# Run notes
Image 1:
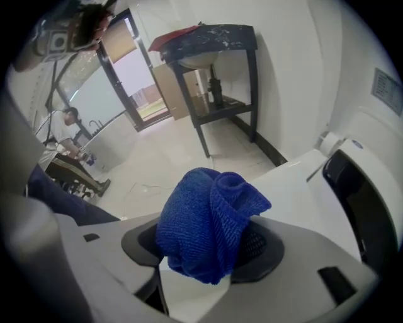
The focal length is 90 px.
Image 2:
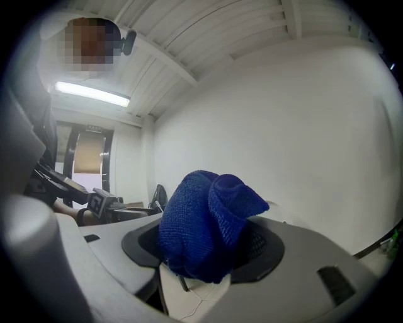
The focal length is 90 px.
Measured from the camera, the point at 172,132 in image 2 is 140.6 cm away.
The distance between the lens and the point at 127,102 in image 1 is 178.7 cm.
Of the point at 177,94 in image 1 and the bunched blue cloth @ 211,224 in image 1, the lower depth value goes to the bunched blue cloth @ 211,224 in image 1.
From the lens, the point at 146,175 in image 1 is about 109.6 cm away.
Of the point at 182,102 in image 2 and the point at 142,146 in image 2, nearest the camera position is the point at 182,102 in image 2.
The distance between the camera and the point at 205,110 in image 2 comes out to 105.6 cm.
